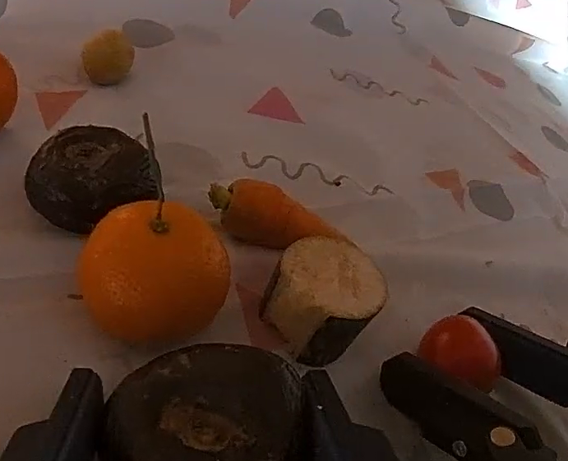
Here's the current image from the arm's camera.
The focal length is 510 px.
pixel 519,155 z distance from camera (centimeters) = 30
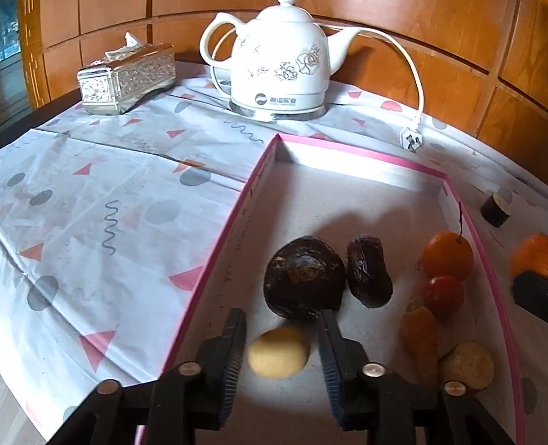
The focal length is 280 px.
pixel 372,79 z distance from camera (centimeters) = 43
